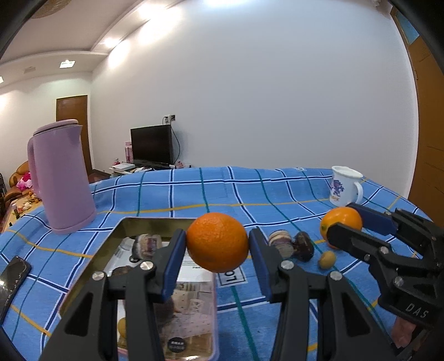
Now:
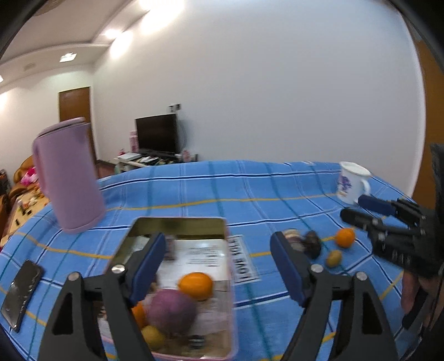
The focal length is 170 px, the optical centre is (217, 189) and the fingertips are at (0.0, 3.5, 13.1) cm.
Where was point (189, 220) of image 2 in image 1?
[174, 221]
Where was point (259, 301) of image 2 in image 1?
[247, 304]
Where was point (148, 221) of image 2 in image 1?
[135, 222]
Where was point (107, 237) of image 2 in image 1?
[94, 238]
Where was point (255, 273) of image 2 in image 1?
[242, 275]
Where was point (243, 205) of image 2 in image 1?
[233, 209]
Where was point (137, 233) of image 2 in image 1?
[124, 235]
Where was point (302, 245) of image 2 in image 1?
[292, 247]
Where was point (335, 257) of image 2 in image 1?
[328, 259]
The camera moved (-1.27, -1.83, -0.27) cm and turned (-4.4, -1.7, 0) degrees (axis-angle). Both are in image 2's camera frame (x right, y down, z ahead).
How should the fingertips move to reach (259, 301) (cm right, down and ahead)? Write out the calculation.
Same point in image 1: (247, 304)
Lens distortion: too large to triangulate
Depth ≈ 16.7 cm
Right of the camera ≈ 5.1 cm
Down from the camera ≈ 13.3 cm
Offset = (right, down, depth) - fingertips = (5.1, 13.3, 16.7) - (0.0, 3.5, 13.1) = (5.1, 9.8, 3.6) cm
Between the fingers? no
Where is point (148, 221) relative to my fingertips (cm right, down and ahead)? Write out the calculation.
Same point in image 1: (135, 222)
Lens distortion: too large to triangulate
Depth ≈ 25.7 cm
Right of the camera ≈ -11.2 cm
Down from the camera ≈ 5.1 cm
Offset = (right, down, depth) - fingertips = (-11.2, 5.1, 25.7) - (0.0, 3.5, 13.1) = (-11.2, 1.6, 12.6) cm
Between the fingers? no
